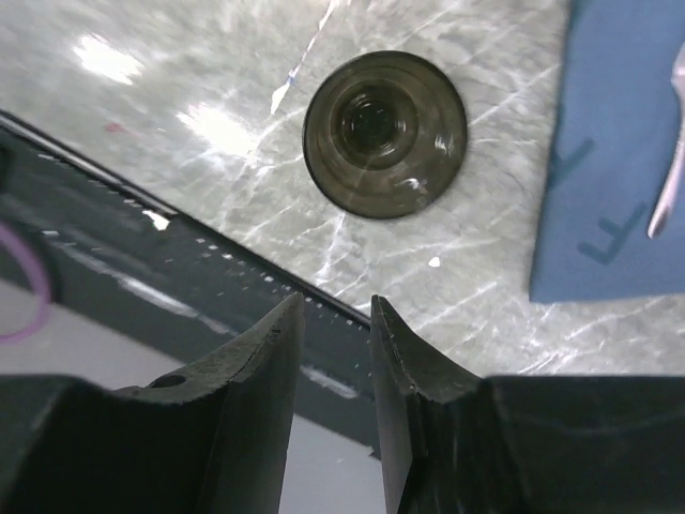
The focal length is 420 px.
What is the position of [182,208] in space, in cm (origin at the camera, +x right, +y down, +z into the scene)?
(-13.3, -3.7, 33.1)

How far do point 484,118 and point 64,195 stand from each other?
12.79 inches

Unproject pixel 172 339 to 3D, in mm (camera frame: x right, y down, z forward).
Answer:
(-157, 75, 370)

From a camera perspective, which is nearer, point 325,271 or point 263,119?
point 263,119

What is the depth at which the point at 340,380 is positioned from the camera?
392 mm

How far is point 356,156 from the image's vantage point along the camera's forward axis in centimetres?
31.5

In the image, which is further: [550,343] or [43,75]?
[550,343]

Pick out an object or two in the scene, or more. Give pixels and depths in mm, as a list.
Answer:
- cup [385,134]: 312 mm

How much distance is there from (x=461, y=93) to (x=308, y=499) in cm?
42.6

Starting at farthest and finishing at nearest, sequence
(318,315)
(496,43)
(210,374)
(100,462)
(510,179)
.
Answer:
(318,315), (510,179), (496,43), (210,374), (100,462)

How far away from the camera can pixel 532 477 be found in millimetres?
29

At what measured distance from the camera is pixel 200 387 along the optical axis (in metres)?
0.073

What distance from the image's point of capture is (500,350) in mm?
388

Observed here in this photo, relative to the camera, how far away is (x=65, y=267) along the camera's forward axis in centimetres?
34.1

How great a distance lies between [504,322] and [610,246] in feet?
0.351

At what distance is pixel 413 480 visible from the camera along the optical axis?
65mm

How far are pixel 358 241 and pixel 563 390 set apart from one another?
0.312 m

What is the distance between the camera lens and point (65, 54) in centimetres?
28.8
